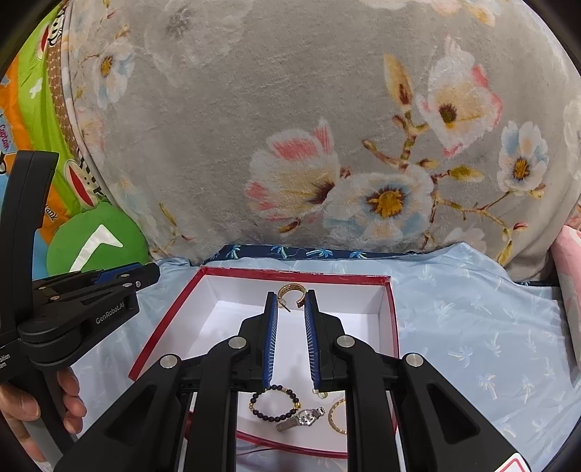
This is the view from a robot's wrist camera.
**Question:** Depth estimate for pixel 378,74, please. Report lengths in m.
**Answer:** 0.234 m or so.

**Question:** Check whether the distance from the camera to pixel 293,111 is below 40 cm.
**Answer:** Yes

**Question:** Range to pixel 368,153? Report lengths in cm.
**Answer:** Pixel 368,153 sits about 32.4 cm away.

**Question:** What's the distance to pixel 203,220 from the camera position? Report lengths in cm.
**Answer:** 47.8 cm.

